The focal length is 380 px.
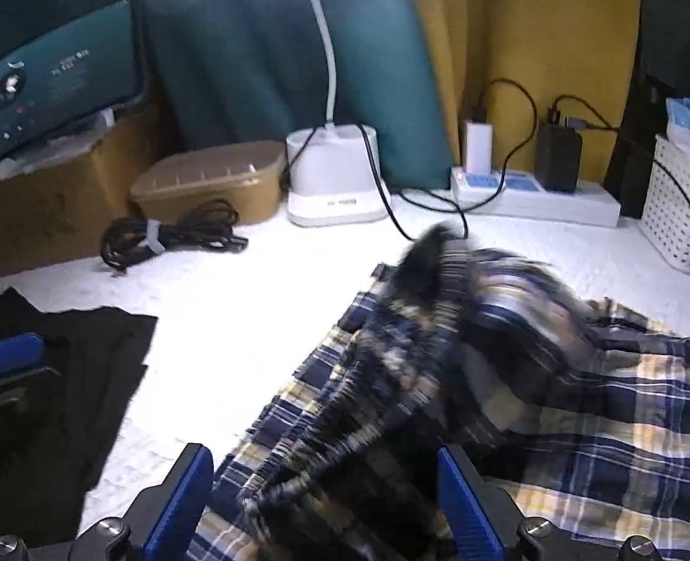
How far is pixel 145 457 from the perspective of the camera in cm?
17.8

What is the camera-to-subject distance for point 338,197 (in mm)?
388

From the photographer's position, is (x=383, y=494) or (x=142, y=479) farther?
(x=142, y=479)

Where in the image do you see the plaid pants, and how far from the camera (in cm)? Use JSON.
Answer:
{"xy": [608, 424], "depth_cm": 13.2}

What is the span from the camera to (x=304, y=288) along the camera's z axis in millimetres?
287

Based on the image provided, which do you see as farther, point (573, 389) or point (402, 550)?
point (573, 389)

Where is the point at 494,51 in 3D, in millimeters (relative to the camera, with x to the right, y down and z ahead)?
(153, -242, 323)

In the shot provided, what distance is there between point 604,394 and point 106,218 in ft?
1.42

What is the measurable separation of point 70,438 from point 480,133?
17.31 inches

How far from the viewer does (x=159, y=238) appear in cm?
34.1

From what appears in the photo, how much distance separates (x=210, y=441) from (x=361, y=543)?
0.385 ft

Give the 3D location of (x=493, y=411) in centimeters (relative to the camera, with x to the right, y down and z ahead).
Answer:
(5.8, 4.8, 13.3)

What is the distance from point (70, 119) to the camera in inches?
12.20

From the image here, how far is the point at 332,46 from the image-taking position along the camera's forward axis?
0.31 m

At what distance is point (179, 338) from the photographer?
25.3cm

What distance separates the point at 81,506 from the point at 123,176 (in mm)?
326

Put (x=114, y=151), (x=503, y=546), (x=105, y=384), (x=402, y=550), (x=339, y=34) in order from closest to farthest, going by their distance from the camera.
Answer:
1. (x=503, y=546)
2. (x=402, y=550)
3. (x=105, y=384)
4. (x=339, y=34)
5. (x=114, y=151)

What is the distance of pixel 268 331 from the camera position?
0.25m

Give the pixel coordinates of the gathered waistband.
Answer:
(377,417)
